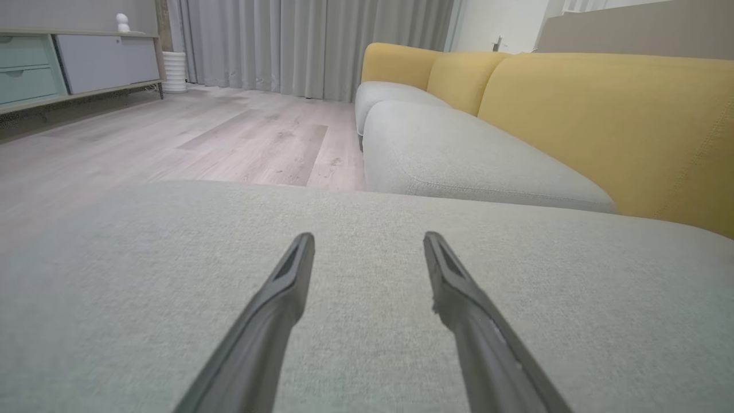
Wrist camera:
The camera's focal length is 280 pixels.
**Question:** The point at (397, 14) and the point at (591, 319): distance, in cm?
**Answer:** 370.1 cm.

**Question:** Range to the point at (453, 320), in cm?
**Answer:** 8.1 cm.

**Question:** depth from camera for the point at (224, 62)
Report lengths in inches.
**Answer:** 125.8 in.

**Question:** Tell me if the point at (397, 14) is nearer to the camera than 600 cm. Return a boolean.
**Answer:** True

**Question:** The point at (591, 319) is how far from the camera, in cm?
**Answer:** 22.6 cm.

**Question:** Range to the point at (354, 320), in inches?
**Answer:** 7.9 in.

